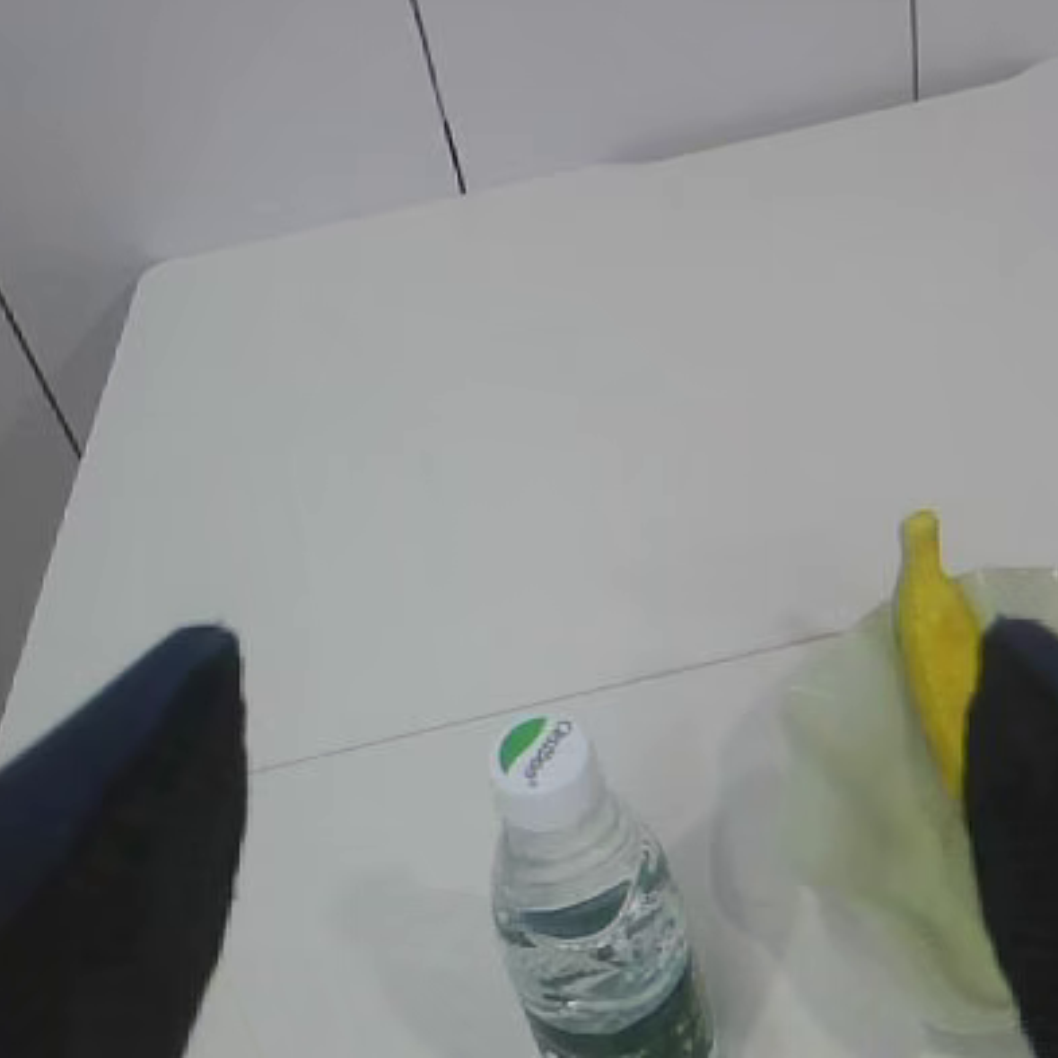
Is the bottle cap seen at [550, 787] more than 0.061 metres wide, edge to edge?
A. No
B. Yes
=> A.
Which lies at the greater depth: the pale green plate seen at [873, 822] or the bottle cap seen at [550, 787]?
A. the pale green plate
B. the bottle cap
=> A.
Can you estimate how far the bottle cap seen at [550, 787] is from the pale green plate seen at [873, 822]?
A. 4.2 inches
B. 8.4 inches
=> B.
